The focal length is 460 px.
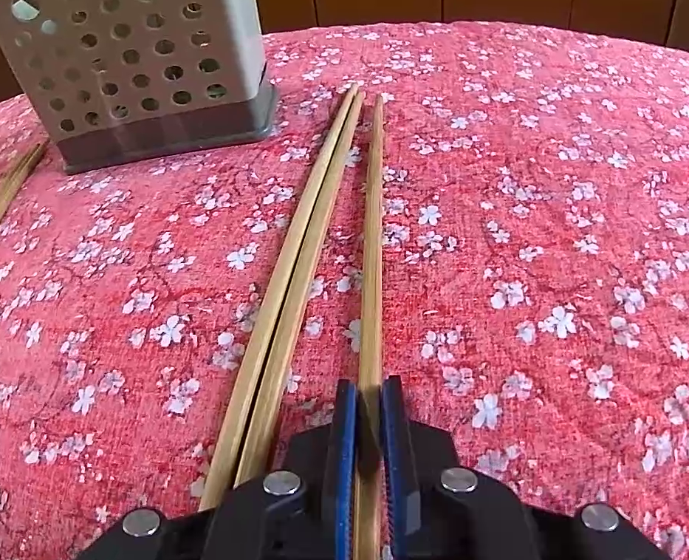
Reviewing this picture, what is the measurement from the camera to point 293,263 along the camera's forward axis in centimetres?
16.2

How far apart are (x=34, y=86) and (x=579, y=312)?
0.893ft

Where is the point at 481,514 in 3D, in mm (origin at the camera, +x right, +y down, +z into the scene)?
(21, 37, 63)

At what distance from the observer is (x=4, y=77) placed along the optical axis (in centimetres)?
130.7

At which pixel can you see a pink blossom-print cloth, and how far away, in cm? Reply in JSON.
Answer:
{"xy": [629, 280], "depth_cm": 14.5}

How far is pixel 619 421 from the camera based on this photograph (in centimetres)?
11.4

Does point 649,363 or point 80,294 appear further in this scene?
point 80,294

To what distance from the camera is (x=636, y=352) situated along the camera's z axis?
12.7cm

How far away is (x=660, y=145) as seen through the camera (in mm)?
196

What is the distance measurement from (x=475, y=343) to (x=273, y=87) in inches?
7.45

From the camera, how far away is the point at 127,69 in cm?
18.4

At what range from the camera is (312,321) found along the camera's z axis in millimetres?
151

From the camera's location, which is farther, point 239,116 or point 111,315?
point 239,116

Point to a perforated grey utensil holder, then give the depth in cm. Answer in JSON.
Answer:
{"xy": [134, 43], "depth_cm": 17.4}

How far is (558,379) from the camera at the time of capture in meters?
0.127

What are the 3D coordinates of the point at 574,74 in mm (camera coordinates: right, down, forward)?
(148, -134, 247)

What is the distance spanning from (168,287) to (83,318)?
0.126 ft

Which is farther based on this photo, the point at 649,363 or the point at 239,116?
the point at 239,116

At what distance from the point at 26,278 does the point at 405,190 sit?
17.9 cm
